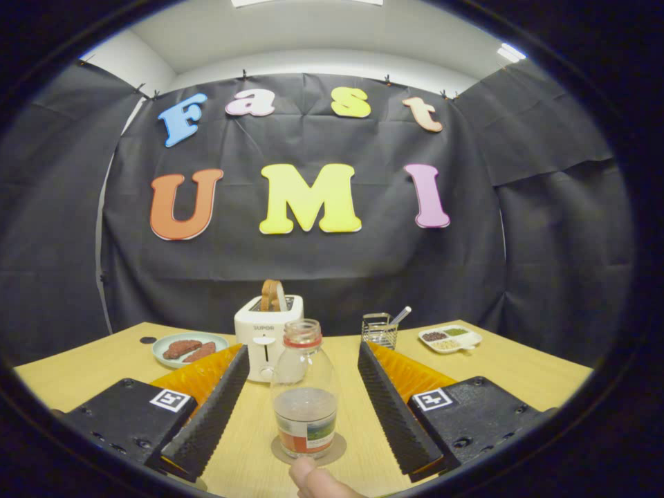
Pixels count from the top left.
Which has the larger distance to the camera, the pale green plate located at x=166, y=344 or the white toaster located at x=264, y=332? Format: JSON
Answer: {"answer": "pale green plate"}
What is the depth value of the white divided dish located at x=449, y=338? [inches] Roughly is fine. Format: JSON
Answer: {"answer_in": 20}
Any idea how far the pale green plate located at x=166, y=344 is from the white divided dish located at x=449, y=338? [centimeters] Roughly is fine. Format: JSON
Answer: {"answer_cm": 73}
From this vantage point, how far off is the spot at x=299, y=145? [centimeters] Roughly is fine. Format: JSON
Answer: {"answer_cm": 77}
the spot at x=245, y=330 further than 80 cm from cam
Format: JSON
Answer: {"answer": false}
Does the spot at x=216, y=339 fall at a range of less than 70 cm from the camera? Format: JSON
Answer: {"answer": true}
